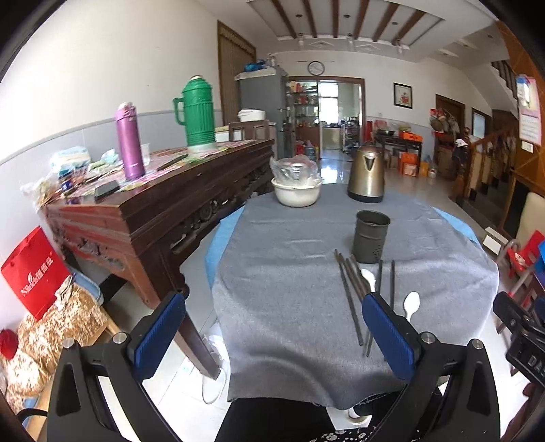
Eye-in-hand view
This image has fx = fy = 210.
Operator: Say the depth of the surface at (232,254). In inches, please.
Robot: The surface at (232,254) sits about 19.2 in away.
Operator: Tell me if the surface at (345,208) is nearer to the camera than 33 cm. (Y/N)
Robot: N
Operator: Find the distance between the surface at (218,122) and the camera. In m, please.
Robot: Close to 2.284 m.
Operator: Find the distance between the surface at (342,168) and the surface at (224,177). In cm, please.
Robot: About 361.8 cm, straight-line.
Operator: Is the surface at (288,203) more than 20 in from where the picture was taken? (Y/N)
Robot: Y
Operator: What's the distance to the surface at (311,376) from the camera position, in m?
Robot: It's about 0.253 m away.
